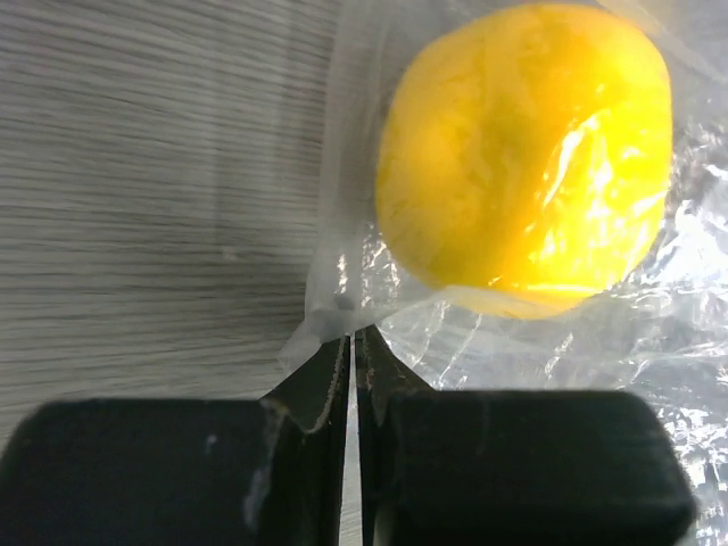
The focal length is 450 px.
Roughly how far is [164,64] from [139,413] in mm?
97

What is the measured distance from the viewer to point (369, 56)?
4.98 inches

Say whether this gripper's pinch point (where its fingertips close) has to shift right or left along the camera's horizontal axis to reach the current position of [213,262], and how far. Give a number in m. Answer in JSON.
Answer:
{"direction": "left", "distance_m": 0.039}

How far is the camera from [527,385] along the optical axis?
207mm

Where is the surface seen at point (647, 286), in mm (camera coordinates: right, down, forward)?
(147, 6, 230)

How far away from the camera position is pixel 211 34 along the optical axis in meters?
0.106

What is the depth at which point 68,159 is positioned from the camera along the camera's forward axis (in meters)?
0.101

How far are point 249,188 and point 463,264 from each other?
0.062 metres

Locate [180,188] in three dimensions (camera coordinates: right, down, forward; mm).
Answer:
(-47, -22, 114)

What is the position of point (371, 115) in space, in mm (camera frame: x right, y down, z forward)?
(2, -47, 132)

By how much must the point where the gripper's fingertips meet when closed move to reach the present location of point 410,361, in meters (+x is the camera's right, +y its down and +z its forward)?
(0.020, 0.013, 0.016)

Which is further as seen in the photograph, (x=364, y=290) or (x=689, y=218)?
(x=689, y=218)

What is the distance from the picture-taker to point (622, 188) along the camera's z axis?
12.1 cm

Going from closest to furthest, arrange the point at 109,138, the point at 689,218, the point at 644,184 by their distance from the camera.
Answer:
the point at 109,138 < the point at 644,184 < the point at 689,218

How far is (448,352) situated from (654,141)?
0.099 m

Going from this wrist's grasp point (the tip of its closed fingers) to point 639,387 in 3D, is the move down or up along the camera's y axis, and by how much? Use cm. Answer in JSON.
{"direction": "down", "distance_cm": 4.5}

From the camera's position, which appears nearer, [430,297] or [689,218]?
[430,297]

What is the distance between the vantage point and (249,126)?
11.7 cm

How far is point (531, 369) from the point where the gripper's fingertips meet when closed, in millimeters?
102

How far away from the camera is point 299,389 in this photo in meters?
0.087

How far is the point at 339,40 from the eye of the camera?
0.396 ft

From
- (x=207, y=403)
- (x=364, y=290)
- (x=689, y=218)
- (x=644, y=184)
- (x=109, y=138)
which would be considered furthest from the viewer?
(x=689, y=218)

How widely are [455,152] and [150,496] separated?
10.5cm

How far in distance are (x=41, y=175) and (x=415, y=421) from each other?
0.106 meters

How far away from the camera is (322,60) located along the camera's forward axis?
0.394 ft

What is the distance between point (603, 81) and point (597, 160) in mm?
19

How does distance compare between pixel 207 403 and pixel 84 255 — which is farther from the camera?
pixel 84 255
